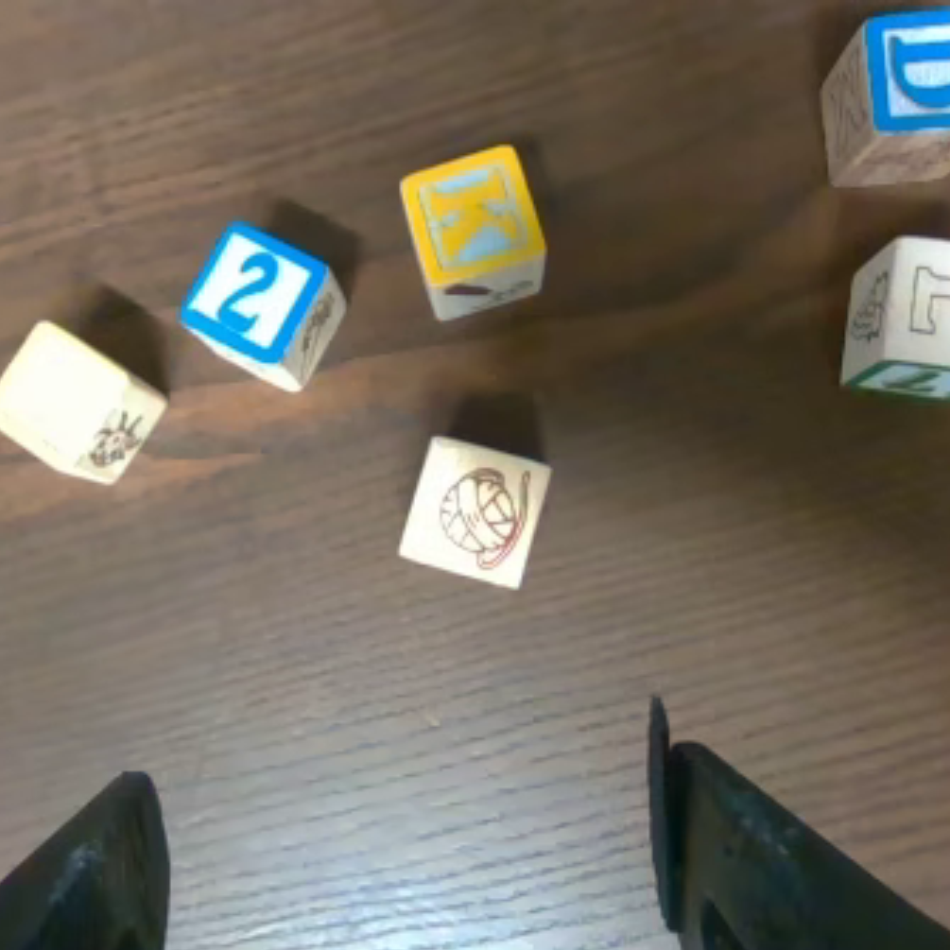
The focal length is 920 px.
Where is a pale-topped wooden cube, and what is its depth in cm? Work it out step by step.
Location: (483, 492)
Edge pixels: (414, 494), (535, 528)
Span in pixels = √((535 - 414)² + (528 - 494)²) = 126 px
True span ≈ 3.0 cm
Depth = focal length × true span / span in pixels = 920 × 3.0 / 126 = 21.9 cm
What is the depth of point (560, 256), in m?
0.256
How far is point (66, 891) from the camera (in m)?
0.070
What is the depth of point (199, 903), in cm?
24.8
